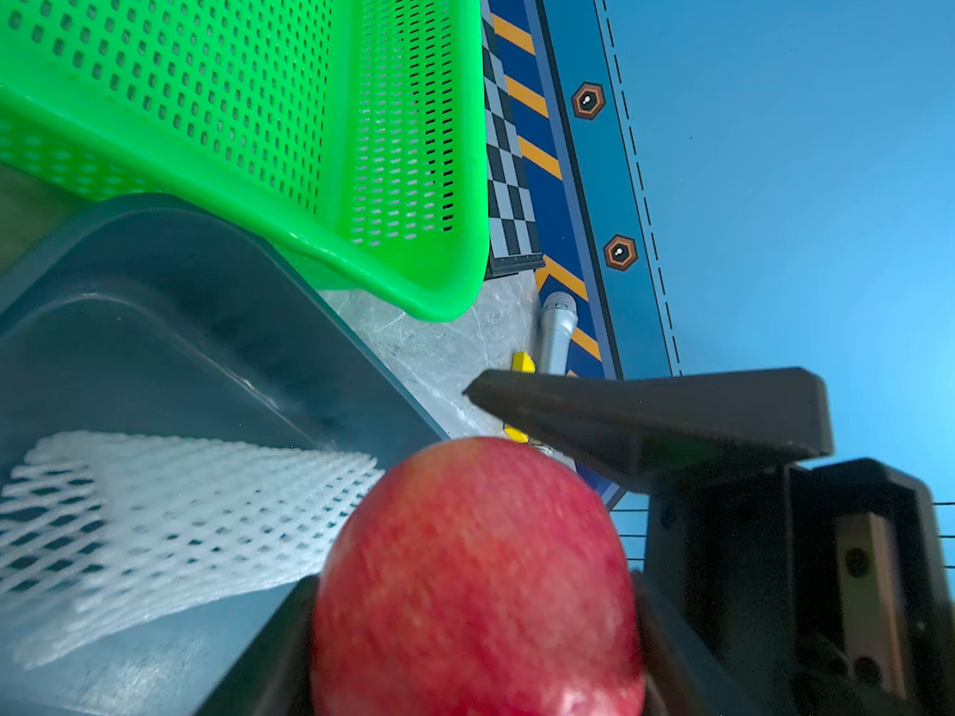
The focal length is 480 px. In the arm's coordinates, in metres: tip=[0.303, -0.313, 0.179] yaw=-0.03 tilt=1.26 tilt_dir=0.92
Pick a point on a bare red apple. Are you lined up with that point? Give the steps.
Bare red apple: pixel (476, 597)
Spot straight below the gripper: (70, 582)
Error right in the image ≈ -0.020 m (as if seen from straight overhead; perspective puts the point's pixel right of the landing spot)
Error up in the image ≈ 0.001 m
Image right, in the arm's axes = (cos(yaw), sin(yaw)) = (cos(-0.03), sin(-0.03)) = (1.000, -0.030)
Image up, in the arm's axes = (-sin(yaw), cos(yaw)) = (0.030, 1.000)
Move = error right * image right + error up * image up = -0.020 * (1.000, -0.030) + 0.001 * (0.030, 1.000) = (-0.020, 0.002) m
New position = tip + move = (0.303, -0.313) + (-0.020, 0.002) = (0.283, -0.311) m
Length of the move = sqrt((-0.020)^2 + 0.002^2) = 0.02010 m
Lined up (within 0.02 m)? 0.02010 >= 0.02, so no
